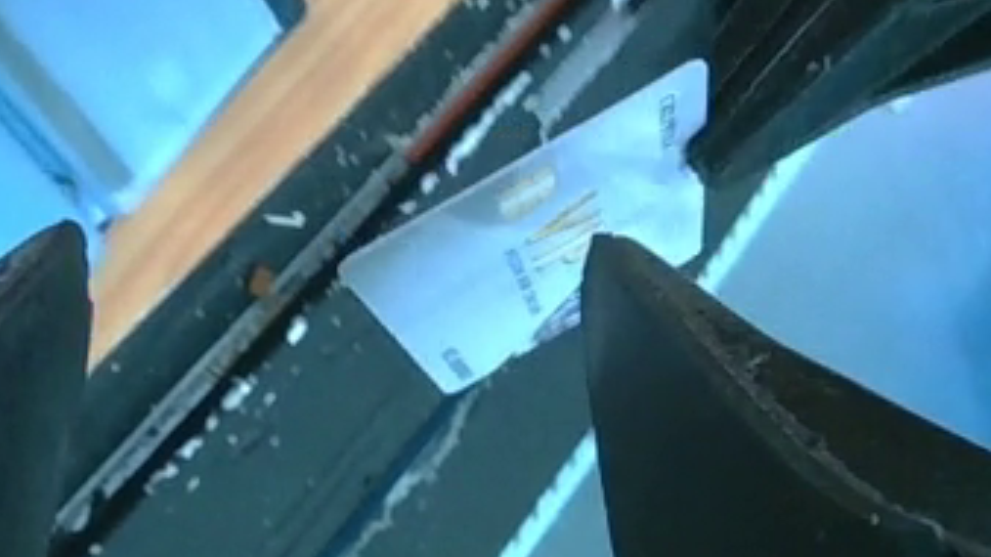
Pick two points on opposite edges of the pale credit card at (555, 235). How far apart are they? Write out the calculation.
Real size ≈ 4.7 cm
Opposite edges: (392, 330), (684, 162)
Size in the image = √((684 − 392)² + (330 − 162)²) = 337 px
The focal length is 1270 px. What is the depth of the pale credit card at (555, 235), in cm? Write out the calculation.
Depth = focal length × real size / size in the image = 1270 × 4.7 / 337 = 17.7 cm
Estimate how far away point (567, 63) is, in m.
0.40
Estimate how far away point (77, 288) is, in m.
0.14
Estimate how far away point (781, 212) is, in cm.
48.5
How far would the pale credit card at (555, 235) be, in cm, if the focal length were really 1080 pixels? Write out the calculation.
Depth = focal length × real size / size in the image = 1080 × 4.7 / 337 = 15.1 cm
